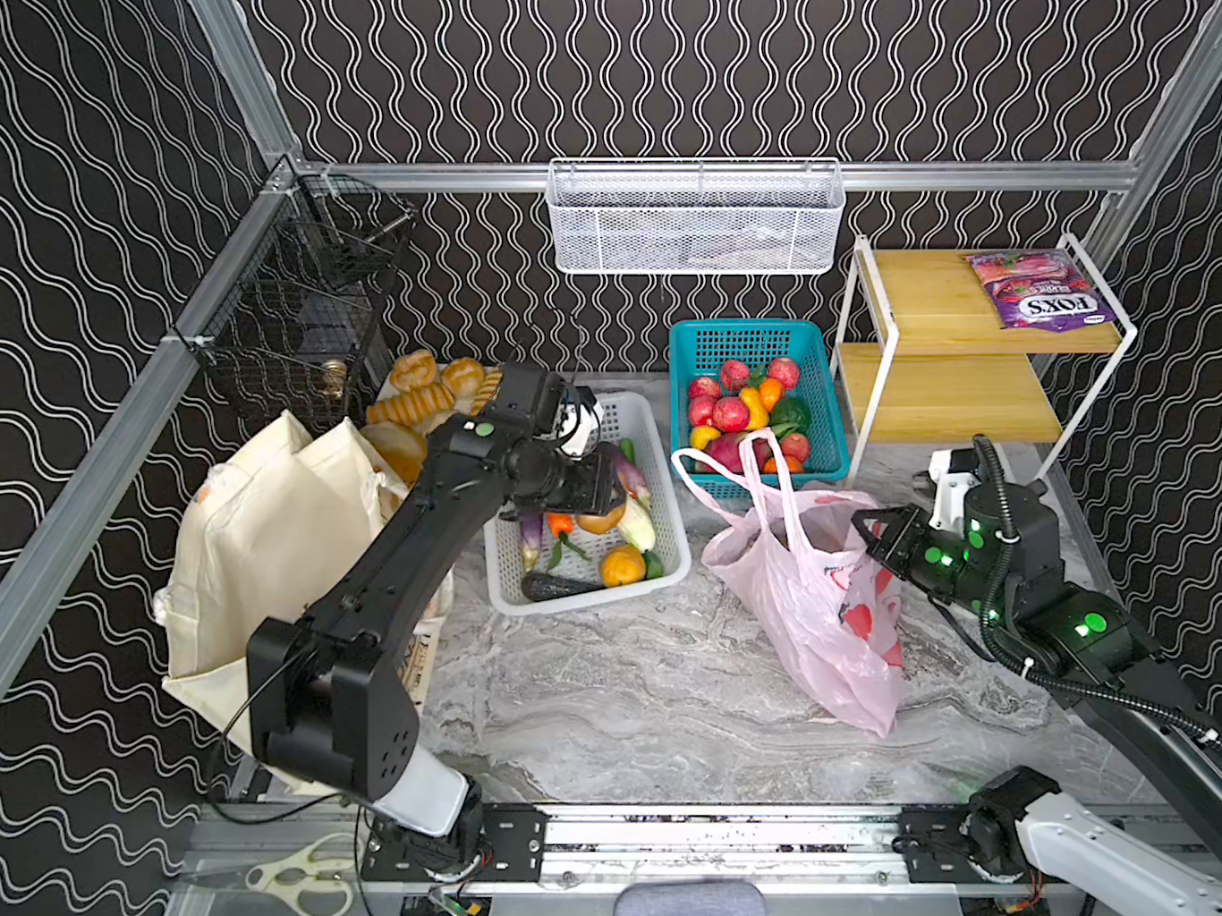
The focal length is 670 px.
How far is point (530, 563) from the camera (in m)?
0.967
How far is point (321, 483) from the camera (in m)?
0.788
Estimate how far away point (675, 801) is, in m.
0.793
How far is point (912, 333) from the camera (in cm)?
81.3
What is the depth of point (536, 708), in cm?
85.9
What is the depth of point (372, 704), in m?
0.430
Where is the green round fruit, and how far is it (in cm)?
(789, 413), 109.5 cm
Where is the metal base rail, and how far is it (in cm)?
(835, 845), 76.9 cm
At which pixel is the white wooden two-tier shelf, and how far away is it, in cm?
(937, 345), 80.5 cm
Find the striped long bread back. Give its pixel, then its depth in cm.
(406, 407), 113.2 cm
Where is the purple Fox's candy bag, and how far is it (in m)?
(1046, 288), 0.822 m
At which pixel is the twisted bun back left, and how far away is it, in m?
(411, 368), 1.181 m
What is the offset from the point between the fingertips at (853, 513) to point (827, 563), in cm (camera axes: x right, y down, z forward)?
-3.7, 4.8, -3.7
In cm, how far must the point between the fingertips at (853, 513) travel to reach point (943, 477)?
10.8
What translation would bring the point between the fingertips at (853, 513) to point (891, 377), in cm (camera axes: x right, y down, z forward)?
7.1, -16.1, 9.1
